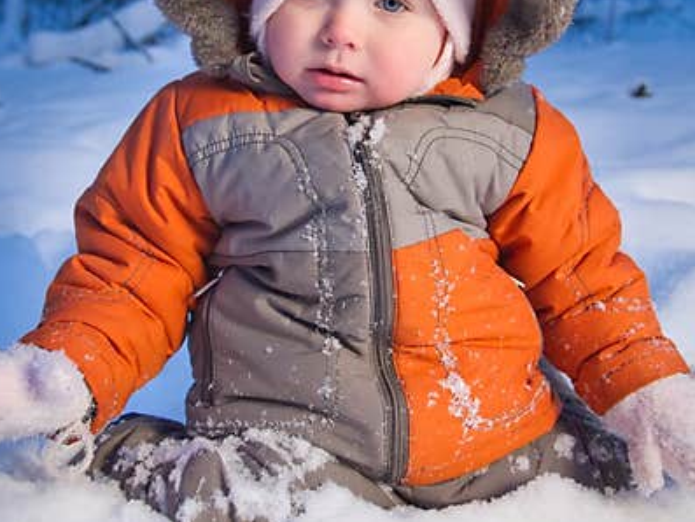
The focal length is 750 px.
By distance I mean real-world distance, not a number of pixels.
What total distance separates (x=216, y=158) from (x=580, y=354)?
0.64 meters

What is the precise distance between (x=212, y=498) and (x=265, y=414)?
0.55ft

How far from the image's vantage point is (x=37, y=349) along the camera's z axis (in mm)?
1016

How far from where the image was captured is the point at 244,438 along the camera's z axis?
1.09 meters

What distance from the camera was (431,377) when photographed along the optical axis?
3.67ft

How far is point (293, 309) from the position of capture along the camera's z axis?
114cm

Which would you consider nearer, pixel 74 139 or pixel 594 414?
pixel 594 414

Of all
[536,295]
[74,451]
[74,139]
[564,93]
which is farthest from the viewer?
[564,93]

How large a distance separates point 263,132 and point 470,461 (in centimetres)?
58

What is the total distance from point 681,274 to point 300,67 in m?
1.04

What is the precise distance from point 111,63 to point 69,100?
956mm

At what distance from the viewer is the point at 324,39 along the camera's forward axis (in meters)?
1.07

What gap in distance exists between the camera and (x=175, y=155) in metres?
1.18

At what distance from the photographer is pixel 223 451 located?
1.04 meters

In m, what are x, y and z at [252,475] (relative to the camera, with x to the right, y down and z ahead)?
(-0.13, 0.29, 1.03)

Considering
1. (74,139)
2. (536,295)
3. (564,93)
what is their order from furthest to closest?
1. (564,93)
2. (74,139)
3. (536,295)

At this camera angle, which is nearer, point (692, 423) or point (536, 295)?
point (692, 423)

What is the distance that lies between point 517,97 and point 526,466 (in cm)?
59

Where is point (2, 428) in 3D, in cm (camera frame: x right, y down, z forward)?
(-43, 21, 95)

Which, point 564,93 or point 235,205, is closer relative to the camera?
point 235,205

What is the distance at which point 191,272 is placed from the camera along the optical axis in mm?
1238

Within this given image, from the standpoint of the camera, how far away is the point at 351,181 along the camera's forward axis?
3.66 feet

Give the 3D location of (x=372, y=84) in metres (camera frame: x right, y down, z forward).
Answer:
(0.04, -0.26, 1.10)
